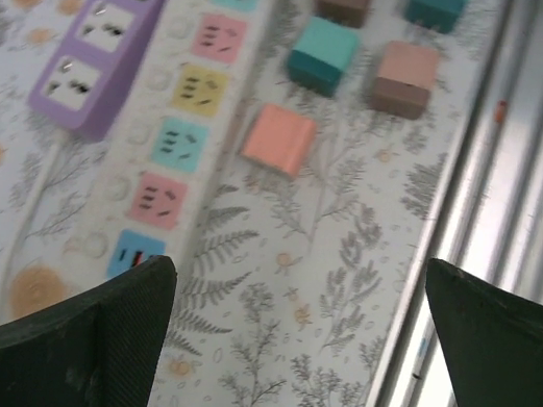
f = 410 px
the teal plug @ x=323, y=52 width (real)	4.1 cm.
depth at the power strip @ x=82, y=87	29.4 cm.
